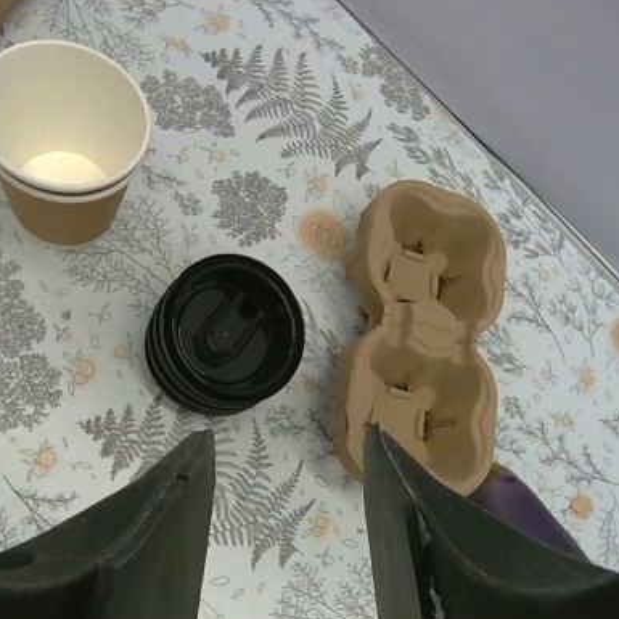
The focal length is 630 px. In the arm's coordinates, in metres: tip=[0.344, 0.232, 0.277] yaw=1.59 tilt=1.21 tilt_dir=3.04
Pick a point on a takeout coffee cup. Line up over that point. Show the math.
Takeout coffee cup: at (60, 114)
Where the gripper would land: (160, 520)
Offset right in the image ≈ -0.083 m
Offset up in the image ≈ 0.227 m
Image right, in the arm's axes = (cos(yaw), sin(yaw)) = (cos(1.59), sin(1.59)) = (-0.019, 1.000)
Image up, in the arm's axes = (-sin(yaw), cos(yaw)) = (-1.000, -0.019)
Move = offset right × image right + offset up × image up = -0.083 × (-0.019, 1.000) + 0.227 × (-1.000, -0.019) = (-0.225, -0.087) m
Target = tip + move = (0.344, 0.232) + (-0.225, -0.087) = (0.119, 0.145) m
Length of the move = √((-0.225)² + (-0.087)²) = 0.241 m
Lined up to begin with (within 0.02 m)? 0.241 ≥ 0.02, so no
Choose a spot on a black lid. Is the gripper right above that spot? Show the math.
Black lid: at (224, 341)
Where the gripper would land: (160, 520)
Offset right in the image ≈ 0.026 m
Offset up in the image ≈ 0.104 m
Image right, in the arm's axes = (cos(yaw), sin(yaw)) = (cos(1.59), sin(1.59)) = (-0.019, 1.000)
Image up, in the arm's axes = (-sin(yaw), cos(yaw)) = (-1.000, -0.019)
Move = offset right × image right + offset up × image up = 0.026 × (-0.019, 1.000) + 0.104 × (-1.000, -0.019) = (-0.104, 0.024) m
Target = tip + move = (0.344, 0.232) + (-0.104, 0.024) = (0.240, 0.256) m
Length of the move = √((-0.104)² + 0.024²) = 0.107 m
Lined up (within 0.02 m)? 0.107 ≥ 0.02, so no
